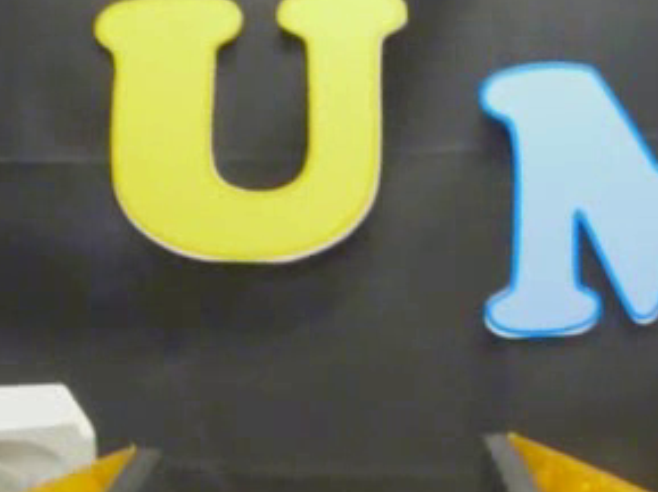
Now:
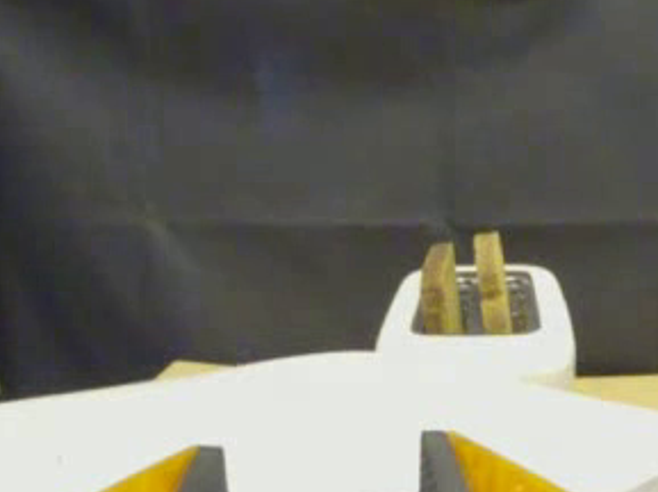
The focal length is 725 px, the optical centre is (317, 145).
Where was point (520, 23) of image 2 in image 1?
[296, 297]
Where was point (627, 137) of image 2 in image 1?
[388, 407]
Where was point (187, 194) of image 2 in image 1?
out of view
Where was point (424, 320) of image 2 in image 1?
out of view
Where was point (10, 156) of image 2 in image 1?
out of view
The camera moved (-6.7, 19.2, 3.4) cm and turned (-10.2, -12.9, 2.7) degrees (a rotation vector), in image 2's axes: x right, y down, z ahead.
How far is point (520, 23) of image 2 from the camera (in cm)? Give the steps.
Same point in image 1: (296, 297)
Lens distortion: too large to triangulate
Estimated depth ≈ 74.1 cm
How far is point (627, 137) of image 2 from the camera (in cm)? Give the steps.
Same point in image 1: (388, 407)
Lens distortion: too large to triangulate
Estimated depth ≈ 71.7 cm
